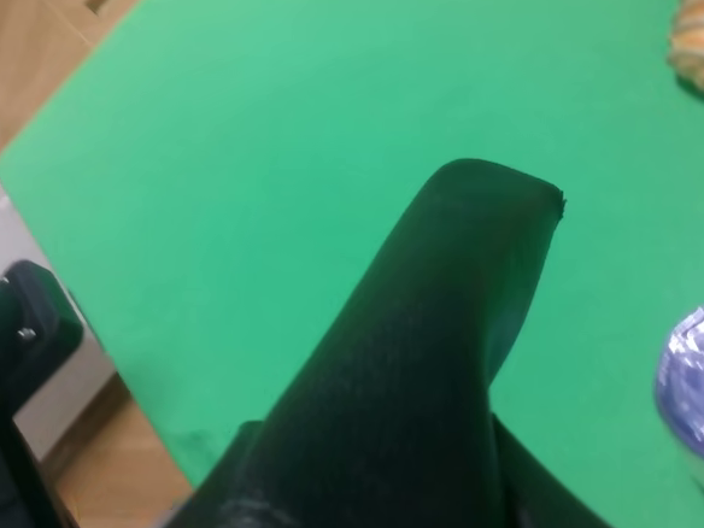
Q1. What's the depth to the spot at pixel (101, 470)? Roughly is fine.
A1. 1.47 metres.

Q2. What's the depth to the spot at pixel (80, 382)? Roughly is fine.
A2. 1.46 metres.

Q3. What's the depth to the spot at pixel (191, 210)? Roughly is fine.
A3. 0.55 metres.

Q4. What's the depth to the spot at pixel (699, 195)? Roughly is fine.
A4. 0.39 metres.

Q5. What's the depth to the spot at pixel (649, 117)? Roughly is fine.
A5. 0.42 metres.

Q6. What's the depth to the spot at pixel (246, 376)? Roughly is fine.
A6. 0.46 metres.

